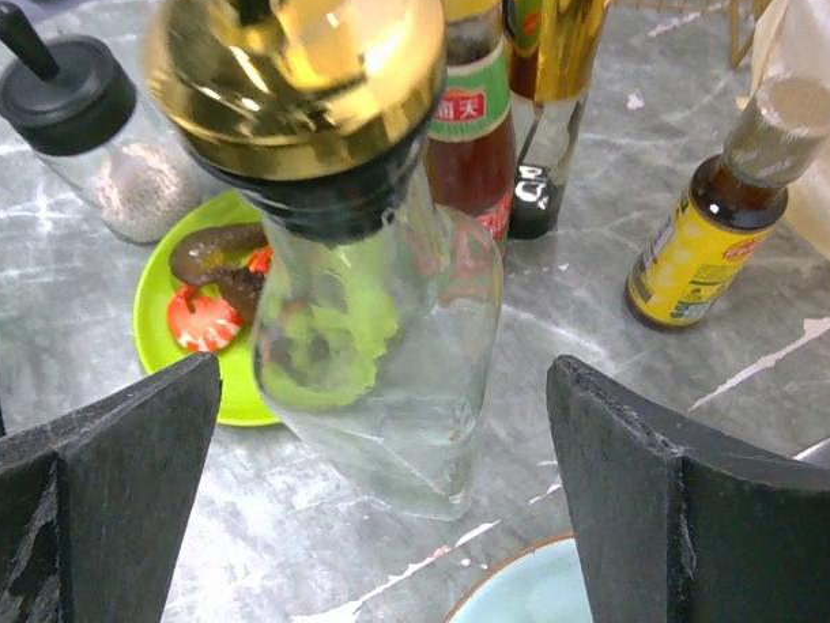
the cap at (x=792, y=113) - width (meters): 0.03
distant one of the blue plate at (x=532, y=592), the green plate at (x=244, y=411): green plate
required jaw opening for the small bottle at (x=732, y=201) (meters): 0.04
